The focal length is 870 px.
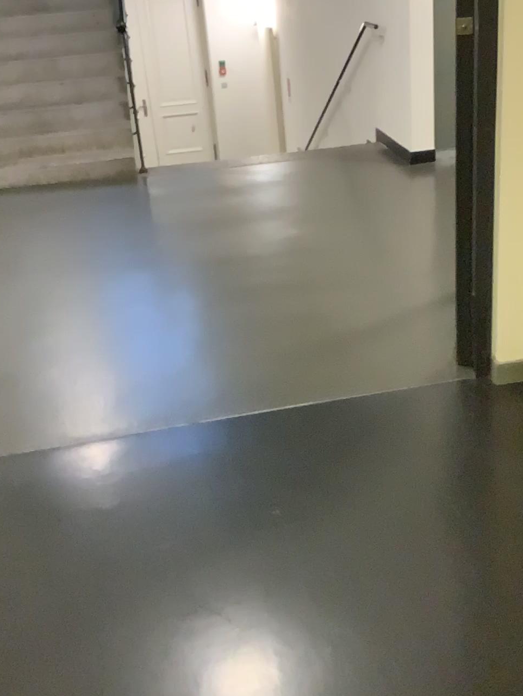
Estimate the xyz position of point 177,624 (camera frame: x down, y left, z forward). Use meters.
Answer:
(0.65, 0.20, 2.11)

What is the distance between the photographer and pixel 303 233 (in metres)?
4.76

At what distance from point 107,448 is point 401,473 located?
964 millimetres

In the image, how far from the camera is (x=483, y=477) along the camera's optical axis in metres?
2.51

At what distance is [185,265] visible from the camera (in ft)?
14.7

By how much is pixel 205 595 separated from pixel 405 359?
139 cm

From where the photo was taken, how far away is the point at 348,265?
424 cm

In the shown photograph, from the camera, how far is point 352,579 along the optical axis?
2.18 metres

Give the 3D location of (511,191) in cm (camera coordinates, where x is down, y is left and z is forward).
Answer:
(-49, -79, 269)

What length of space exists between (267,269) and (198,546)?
215cm

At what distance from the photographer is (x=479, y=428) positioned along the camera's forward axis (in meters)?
2.76

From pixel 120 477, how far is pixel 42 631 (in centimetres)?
66

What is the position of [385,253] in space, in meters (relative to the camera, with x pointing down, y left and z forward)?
(-0.48, -0.62, 4.35)

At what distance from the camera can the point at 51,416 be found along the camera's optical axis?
3143 mm

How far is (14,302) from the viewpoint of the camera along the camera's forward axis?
4205 mm

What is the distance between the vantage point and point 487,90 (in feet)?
8.52

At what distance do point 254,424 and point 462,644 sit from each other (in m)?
1.18
